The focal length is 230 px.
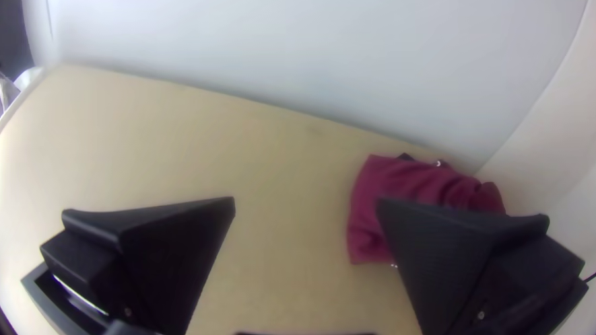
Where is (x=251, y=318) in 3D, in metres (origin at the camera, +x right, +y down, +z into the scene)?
(-0.055, 0.176, 0.222)

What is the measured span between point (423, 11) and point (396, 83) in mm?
178

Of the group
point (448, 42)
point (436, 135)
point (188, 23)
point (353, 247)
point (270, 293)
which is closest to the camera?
point (270, 293)

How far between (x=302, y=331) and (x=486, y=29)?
61.6 cm

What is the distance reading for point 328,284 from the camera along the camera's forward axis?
0.867 feet

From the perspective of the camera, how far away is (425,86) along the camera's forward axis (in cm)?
44.4

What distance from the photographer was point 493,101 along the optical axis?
1.386 ft

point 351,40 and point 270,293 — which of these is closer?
point 270,293

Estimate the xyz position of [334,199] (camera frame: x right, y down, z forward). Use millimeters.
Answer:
(54, 48, 342)

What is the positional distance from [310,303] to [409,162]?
0.24 metres

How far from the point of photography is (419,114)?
0.51 meters

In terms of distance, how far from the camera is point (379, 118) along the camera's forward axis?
54.3 centimetres

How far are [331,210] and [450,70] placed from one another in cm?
40.0

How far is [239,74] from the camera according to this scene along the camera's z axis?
500 mm

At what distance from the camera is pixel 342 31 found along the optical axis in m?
0.39

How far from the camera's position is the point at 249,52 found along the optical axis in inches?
17.73

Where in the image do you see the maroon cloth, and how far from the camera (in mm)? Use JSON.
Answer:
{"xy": [405, 182], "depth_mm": 285}

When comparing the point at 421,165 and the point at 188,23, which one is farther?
the point at 188,23
